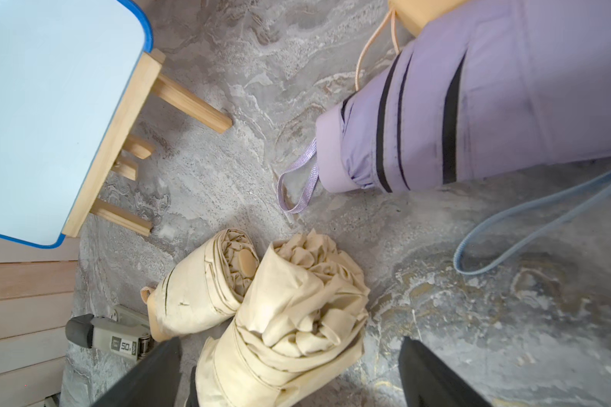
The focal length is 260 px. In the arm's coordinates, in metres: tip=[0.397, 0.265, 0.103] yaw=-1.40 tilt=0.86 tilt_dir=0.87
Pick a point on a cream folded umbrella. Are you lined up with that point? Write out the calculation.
Cream folded umbrella: pixel (298, 291)
Going straight down, the gripper lands at: (337, 331)
Offset right in the image ~ -0.018 m
Offset up in the image ~ 0.016 m
Image right, in the arm's axes = (cos(yaw), sin(yaw)) = (cos(-1.40), sin(-1.40)) = (0.170, -0.985)
Image up, in the arm's axes = (-sin(yaw), cos(yaw)) = (0.985, 0.170)
Move = offset right * image right + offset up * image up = -0.018 * (0.170, -0.985) + 0.016 * (0.985, 0.170) = (0.013, 0.020) m
Goal = tip + move = (0.397, 0.265) + (0.013, 0.020) = (0.410, 0.285) m
Distance to move = sqrt(0.013**2 + 0.020**2) = 0.024 m
Lined up (within 0.02 m)? 0.024 >= 0.02, so no
